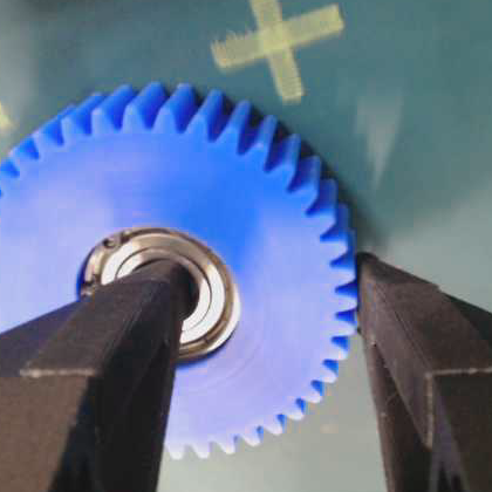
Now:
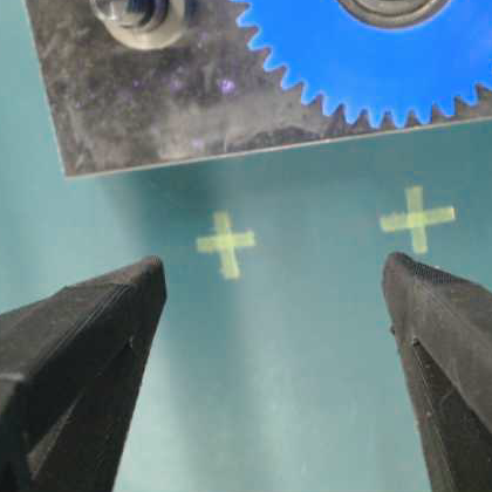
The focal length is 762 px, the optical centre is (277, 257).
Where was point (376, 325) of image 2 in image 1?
hidden
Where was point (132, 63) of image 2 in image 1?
out of view
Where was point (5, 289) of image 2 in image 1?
out of view
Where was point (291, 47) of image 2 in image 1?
out of view
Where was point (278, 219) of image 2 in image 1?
[36, 74]
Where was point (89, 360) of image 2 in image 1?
on the gripper
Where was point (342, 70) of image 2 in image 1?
out of view
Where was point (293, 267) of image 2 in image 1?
hidden
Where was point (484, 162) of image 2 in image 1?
out of view
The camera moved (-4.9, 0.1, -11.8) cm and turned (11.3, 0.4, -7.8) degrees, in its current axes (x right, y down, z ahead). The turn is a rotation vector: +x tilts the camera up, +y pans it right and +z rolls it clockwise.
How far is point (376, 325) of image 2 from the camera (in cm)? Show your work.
In image 1: hidden, so can't triangulate
Depth by eye ≈ 29.3 cm
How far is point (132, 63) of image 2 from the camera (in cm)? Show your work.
In image 1: out of view, so can't triangulate
Depth by eye ≈ 24.7 cm
